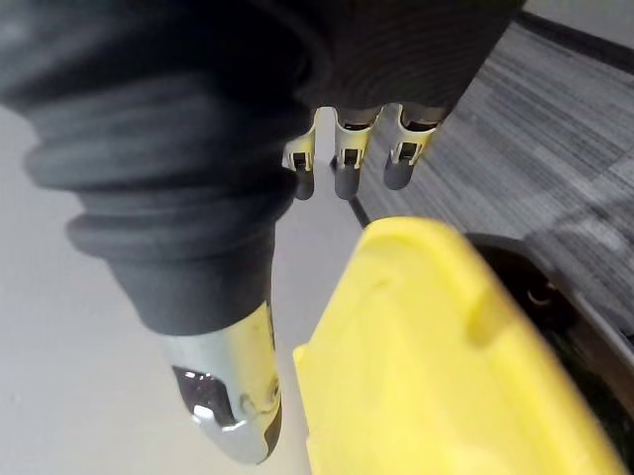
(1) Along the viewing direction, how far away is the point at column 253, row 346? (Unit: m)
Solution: 0.069m
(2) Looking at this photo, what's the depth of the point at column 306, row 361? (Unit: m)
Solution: 0.363m
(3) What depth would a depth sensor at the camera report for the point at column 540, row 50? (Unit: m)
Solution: 0.559m
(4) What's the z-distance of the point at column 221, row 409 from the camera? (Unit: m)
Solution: 0.080m
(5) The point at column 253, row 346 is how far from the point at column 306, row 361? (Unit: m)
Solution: 0.316m
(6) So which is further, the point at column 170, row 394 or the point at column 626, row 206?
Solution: The point at column 626, row 206
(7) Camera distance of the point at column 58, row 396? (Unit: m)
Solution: 0.288m
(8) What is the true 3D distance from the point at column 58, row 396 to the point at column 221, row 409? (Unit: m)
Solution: 0.318m
